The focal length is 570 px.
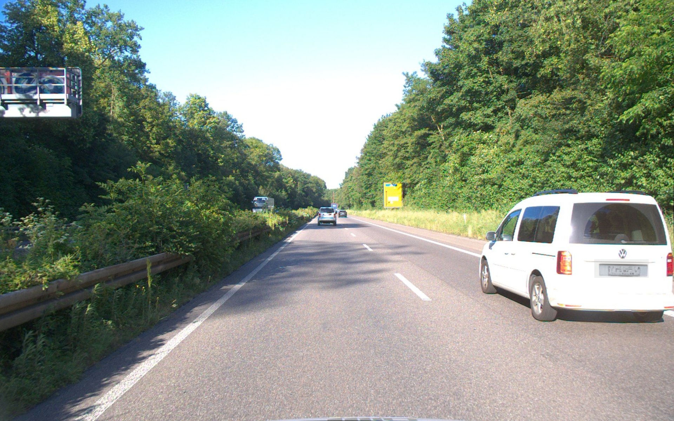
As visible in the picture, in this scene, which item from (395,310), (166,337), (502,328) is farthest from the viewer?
(395,310)

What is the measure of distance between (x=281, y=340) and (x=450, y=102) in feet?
152

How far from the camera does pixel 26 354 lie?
5.28m

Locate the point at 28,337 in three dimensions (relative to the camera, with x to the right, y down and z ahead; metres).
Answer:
(-2.93, 1.16, 5.29)

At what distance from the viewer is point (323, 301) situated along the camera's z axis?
9.54 meters

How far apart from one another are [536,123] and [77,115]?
27.4 metres

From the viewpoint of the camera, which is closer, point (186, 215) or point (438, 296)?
point (438, 296)

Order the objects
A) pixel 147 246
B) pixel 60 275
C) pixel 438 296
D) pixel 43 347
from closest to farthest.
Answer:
pixel 43 347, pixel 60 275, pixel 147 246, pixel 438 296

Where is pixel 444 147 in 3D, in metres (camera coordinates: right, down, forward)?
(11.00, -6.10, 60.81)

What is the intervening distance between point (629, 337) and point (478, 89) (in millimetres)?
41803

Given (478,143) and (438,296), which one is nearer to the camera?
(438,296)

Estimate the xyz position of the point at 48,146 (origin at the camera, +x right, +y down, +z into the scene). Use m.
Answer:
(-22.32, -4.36, 42.99)

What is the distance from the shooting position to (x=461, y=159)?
160ft

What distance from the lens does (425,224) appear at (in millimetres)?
48628

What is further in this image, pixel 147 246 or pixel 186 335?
pixel 147 246

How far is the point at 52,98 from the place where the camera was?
22.6 metres

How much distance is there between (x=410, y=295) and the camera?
10.3 metres

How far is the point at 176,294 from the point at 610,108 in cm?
2152

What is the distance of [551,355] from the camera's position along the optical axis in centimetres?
616

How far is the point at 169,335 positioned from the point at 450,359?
3.40 meters

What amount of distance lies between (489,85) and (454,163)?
7.01 meters

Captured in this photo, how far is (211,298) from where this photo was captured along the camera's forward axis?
32.3ft

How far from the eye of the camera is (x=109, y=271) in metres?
7.09
